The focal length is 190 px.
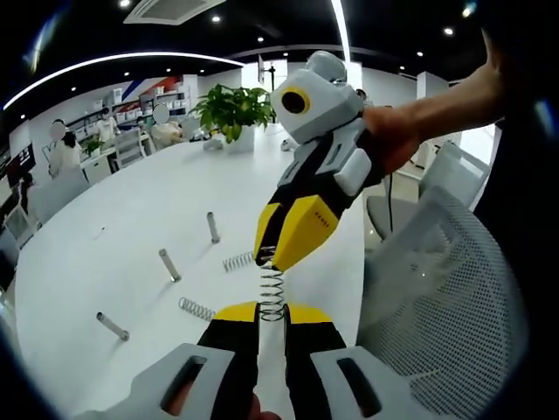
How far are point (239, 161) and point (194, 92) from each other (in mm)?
6933

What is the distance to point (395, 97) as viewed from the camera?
3553 millimetres

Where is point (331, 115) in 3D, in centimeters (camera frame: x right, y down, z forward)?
(4.8, -8.8, 13.4)

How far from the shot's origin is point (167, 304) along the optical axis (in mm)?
205

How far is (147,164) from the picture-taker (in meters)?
0.776

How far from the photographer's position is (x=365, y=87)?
12.519 ft

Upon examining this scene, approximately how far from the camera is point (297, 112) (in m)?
0.147

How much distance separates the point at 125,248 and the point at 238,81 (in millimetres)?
6901

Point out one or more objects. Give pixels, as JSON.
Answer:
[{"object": "spring", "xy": [272, 293]}]

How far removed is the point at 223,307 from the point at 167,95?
265.00 inches

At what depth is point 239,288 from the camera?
23.9 centimetres

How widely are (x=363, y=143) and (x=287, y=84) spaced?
0.269ft

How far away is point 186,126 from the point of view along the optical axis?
4.418ft

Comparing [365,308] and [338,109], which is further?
[365,308]

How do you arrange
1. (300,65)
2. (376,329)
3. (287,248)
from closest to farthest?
1. (287,248)
2. (376,329)
3. (300,65)

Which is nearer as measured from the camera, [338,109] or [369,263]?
[338,109]

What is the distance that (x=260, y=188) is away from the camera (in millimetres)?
489

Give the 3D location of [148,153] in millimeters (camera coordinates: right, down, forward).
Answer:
(-2123, -1095, 2451)
